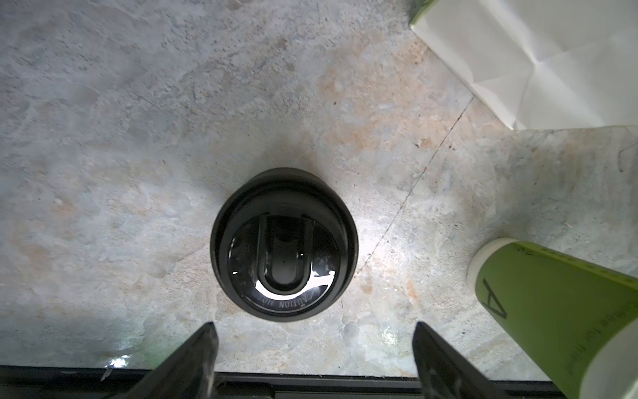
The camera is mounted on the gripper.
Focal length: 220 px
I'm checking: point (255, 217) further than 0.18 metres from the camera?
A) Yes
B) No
B

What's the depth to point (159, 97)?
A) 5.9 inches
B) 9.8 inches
A

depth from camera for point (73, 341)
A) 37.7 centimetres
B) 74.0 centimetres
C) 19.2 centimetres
C

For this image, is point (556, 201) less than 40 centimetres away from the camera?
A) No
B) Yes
B

